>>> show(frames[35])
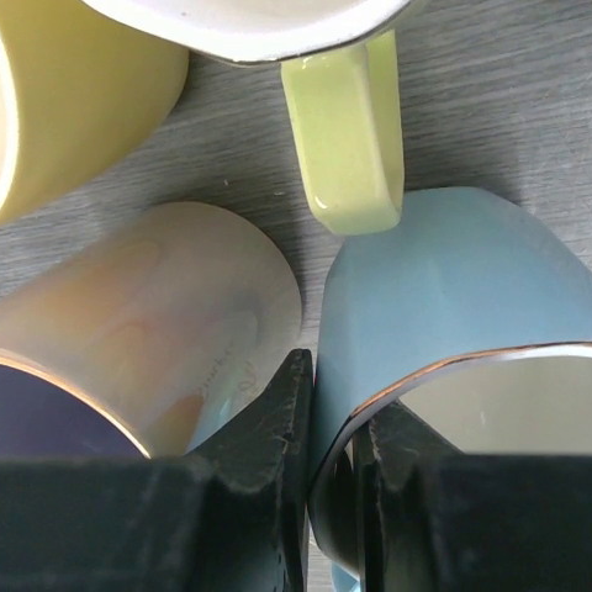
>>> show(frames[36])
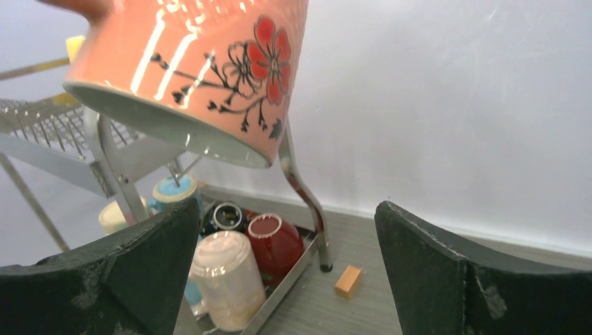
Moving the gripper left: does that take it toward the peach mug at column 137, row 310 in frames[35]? yes
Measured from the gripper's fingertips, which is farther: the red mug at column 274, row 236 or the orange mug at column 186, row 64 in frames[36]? the red mug
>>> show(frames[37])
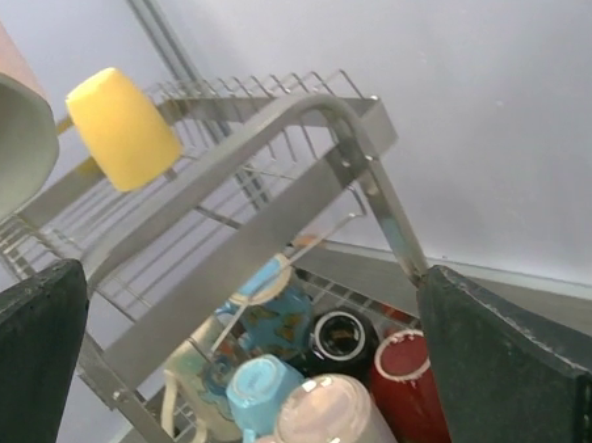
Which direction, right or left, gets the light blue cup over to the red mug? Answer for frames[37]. right
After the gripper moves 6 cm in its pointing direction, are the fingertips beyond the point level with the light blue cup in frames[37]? no
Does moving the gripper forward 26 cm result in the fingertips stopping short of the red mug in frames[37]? no
